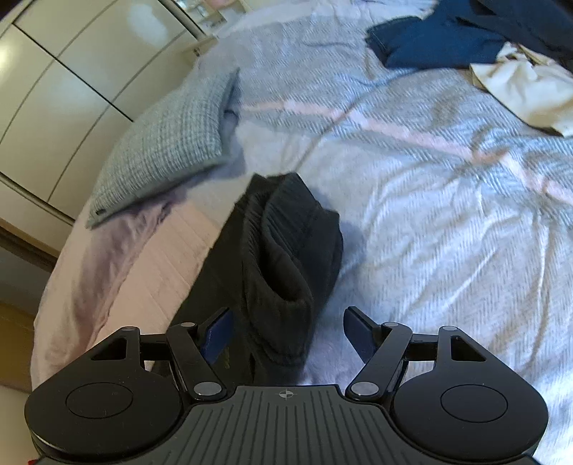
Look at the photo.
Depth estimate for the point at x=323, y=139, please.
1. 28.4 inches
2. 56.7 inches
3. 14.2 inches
3
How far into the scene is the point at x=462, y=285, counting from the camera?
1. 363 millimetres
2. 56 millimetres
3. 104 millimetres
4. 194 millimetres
4
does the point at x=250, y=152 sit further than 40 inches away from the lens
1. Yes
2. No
2
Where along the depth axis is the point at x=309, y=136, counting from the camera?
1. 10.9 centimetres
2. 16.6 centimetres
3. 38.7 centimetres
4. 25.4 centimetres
3
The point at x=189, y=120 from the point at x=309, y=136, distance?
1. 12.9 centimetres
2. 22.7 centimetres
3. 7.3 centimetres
2
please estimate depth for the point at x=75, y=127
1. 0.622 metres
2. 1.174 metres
2
